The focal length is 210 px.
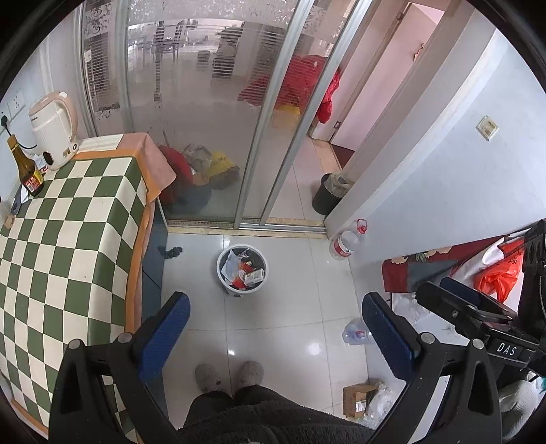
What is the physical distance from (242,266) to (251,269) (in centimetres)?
5.6

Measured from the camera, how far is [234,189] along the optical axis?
103.9 centimetres

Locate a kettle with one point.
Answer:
[55,127]

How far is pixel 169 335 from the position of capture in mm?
88

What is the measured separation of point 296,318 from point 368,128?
2.12 meters

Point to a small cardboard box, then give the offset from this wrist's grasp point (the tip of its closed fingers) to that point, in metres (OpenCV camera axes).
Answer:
(358, 399), offset (0.481, 0.914, 0.704)

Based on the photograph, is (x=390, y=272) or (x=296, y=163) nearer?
(x=390, y=272)

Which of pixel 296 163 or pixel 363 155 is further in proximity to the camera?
pixel 296 163

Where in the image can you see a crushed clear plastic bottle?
[355, 333]

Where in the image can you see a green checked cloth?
[68,246]

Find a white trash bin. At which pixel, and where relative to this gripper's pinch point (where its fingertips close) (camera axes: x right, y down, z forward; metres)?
(243, 269), offset (-0.153, 0.151, 0.891)

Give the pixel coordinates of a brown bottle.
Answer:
(29,170)

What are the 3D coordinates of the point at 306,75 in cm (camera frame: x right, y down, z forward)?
(11.1, -53.6, 56.3)

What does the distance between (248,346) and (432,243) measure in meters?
1.08

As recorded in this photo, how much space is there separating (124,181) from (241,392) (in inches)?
36.73

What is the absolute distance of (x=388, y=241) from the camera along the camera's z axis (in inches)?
42.82

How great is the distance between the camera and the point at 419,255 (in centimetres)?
80.8

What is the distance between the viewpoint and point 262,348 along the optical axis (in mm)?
1030

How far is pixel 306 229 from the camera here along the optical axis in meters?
1.51

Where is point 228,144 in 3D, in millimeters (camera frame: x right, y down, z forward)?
(-188, -358, 789)

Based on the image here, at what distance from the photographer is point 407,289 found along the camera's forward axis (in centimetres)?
82.8

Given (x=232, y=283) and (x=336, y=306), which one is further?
(x=336, y=306)

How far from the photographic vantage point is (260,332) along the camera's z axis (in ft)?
3.52
